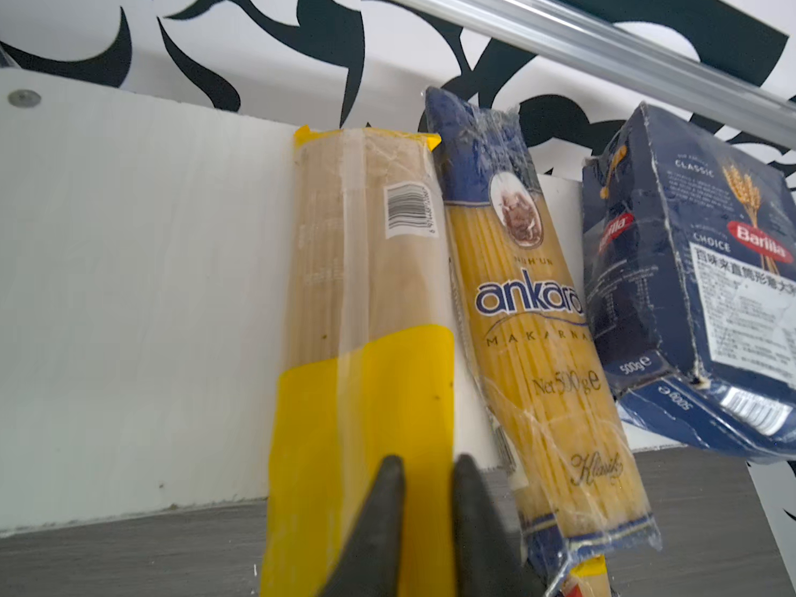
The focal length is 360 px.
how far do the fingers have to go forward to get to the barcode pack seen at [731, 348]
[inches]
Projected onto the approach axis, the distance from the fingertips to the barcode pack seen at [731, 348] comes to 3.2 in.
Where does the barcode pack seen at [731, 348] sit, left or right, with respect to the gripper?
To bring the tool in line with the barcode pack seen at [731, 348], nudge it right.
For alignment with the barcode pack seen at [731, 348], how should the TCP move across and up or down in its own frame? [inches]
To center the barcode pack seen at [731, 348] on the tool axis, the gripper moves 6.0 in right and 0.9 in down.
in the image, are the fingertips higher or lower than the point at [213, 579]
The fingertips are higher in the image.
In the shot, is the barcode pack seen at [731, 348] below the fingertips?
No.
